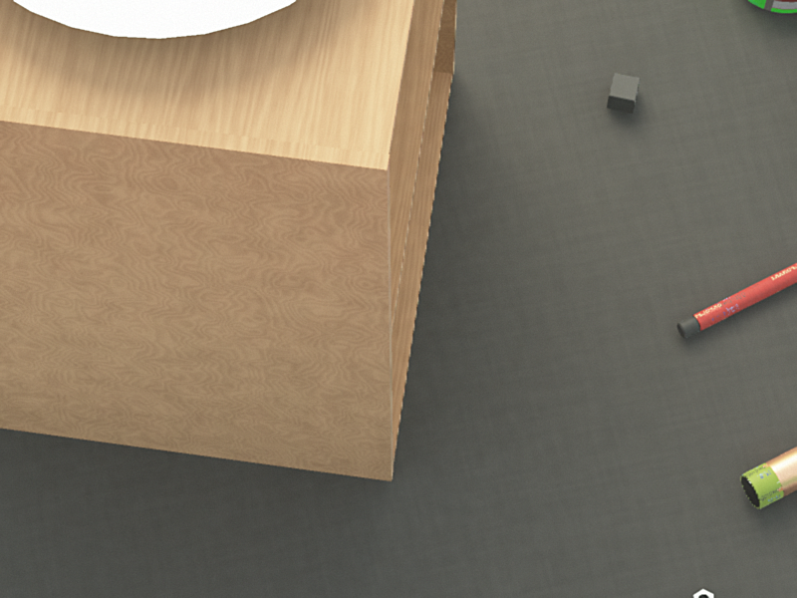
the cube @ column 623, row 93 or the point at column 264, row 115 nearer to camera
The point at column 264, row 115, by the look of it.
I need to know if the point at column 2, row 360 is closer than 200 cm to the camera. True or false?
True
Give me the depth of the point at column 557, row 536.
Around 153 cm.
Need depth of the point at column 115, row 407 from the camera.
The point at column 115, row 407 sits about 149 cm away.
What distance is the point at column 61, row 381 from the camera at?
It's about 146 cm away.
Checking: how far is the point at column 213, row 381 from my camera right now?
Roughly 142 cm.
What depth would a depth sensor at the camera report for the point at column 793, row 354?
159 cm from the camera.
